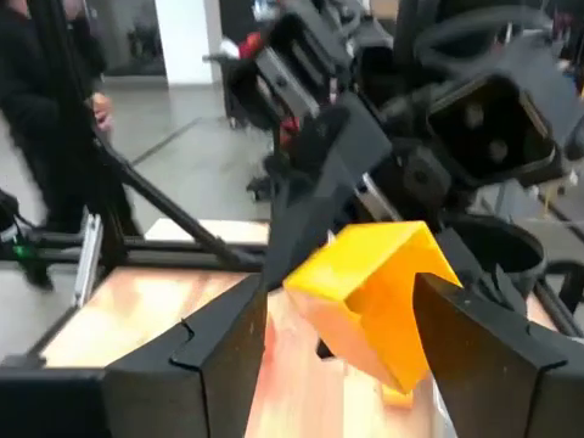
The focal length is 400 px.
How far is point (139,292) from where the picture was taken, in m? 0.660
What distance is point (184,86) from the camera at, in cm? 532.7
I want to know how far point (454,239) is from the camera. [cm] 17.4
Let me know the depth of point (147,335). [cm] 57.2
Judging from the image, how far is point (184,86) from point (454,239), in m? 5.664
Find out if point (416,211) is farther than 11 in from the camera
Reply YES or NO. NO
